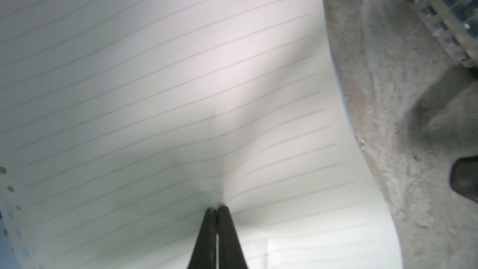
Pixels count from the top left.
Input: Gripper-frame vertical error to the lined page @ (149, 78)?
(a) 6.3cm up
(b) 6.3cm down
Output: (a) 6.3cm up
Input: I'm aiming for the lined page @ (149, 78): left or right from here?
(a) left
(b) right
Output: (a) left
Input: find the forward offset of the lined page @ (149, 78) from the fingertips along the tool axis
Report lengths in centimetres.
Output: 1.6cm
